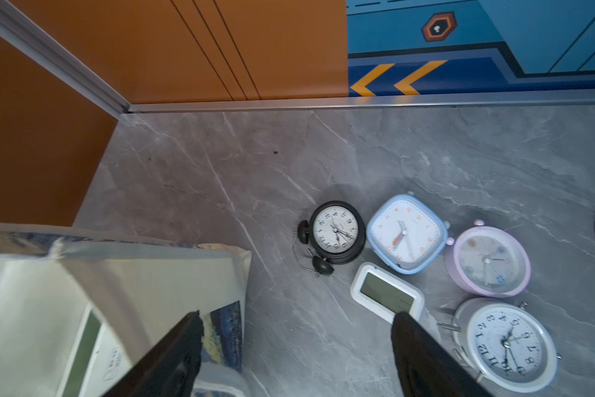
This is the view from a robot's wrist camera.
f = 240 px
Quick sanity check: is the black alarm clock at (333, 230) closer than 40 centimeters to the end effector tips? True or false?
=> True.
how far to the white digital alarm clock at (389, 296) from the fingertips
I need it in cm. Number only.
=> 26.7
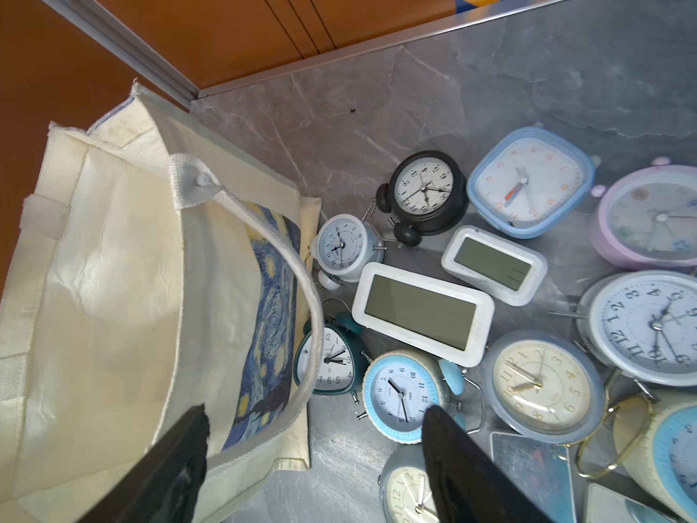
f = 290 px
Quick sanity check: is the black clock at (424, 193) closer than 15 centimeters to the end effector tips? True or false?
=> False.
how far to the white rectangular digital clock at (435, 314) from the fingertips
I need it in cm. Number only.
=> 24.4
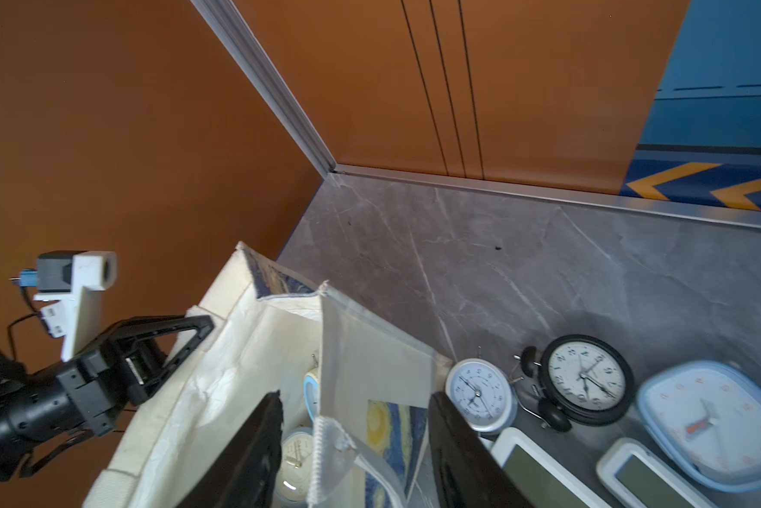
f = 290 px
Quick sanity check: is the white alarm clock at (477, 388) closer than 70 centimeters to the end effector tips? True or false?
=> True.
